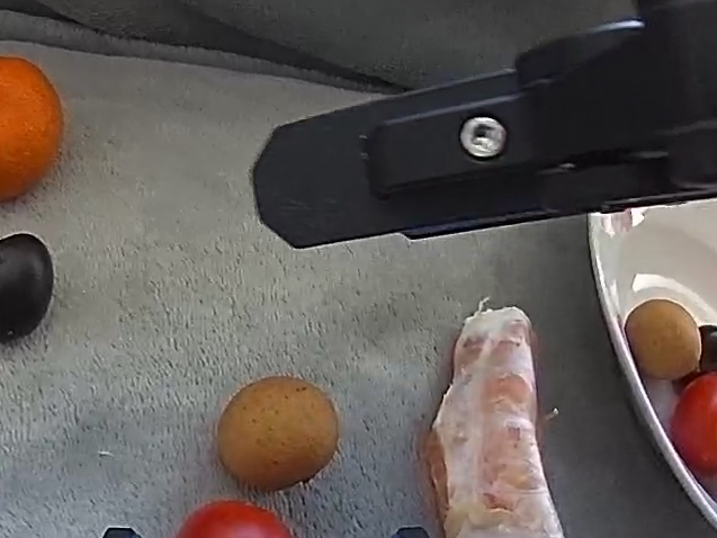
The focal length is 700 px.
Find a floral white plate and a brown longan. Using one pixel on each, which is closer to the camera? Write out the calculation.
Floral white plate: at (687, 261), depth: about 25.8 cm
Brown longan: at (278, 433), depth: about 14.2 cm
Compare the depths: 14.2 < 25.8
Answer: brown longan
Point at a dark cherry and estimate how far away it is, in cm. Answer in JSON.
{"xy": [2, 287], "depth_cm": 14.4}
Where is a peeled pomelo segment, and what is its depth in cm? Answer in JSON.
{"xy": [507, 486], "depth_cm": 15.3}
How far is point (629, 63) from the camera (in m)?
0.06
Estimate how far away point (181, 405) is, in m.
0.16
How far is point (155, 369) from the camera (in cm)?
16.2
